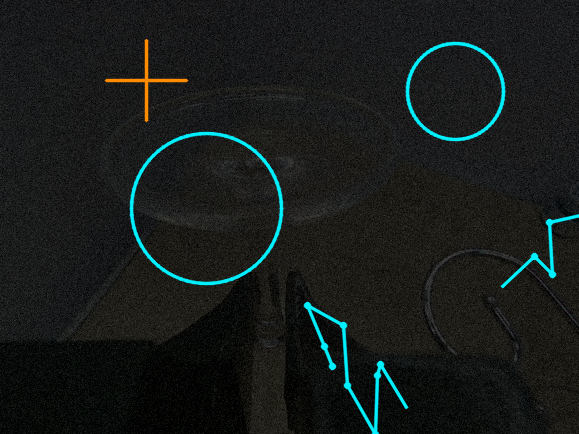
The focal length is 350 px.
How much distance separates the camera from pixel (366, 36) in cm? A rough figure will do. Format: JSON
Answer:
{"result_cm": 55}
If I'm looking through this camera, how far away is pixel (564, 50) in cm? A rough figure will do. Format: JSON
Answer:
{"result_cm": 47}
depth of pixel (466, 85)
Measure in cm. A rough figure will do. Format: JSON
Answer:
{"result_cm": 55}
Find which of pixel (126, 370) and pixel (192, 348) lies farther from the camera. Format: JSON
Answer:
{"result": "pixel (192, 348)"}
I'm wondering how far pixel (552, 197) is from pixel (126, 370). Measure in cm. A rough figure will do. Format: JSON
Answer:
{"result_cm": 77}
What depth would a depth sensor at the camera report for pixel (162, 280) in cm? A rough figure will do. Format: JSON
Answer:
{"result_cm": 48}
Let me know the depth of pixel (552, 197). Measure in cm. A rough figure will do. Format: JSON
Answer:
{"result_cm": 63}
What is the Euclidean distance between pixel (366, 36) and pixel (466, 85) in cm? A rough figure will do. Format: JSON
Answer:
{"result_cm": 17}
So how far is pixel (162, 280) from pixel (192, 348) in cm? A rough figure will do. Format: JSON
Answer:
{"result_cm": 44}
